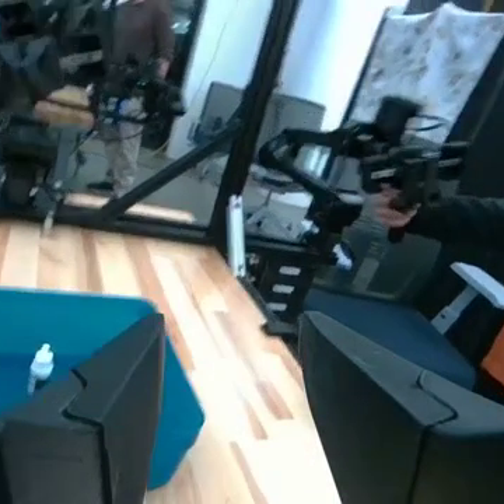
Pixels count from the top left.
> How far does the hand have to reach forward to get level with the blue tray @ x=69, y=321?
[a] 0.684 m [b] 0.314 m
b
> Tell me the sideways distance I'd have to cover to line up with the blue tray.
[a] right by 0.139 m [b] left by 0.139 m
b
